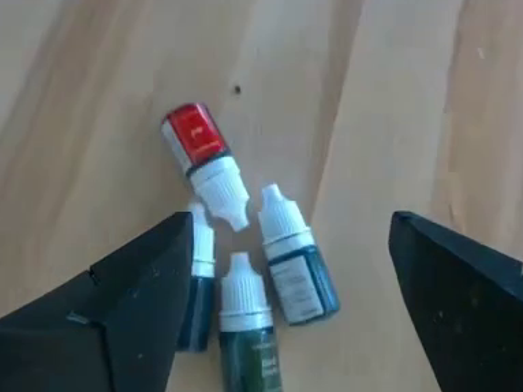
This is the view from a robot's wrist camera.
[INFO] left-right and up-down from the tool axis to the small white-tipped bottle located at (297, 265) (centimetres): 0.2 right / 2.9 down
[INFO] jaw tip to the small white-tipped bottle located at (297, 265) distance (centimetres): 4.3
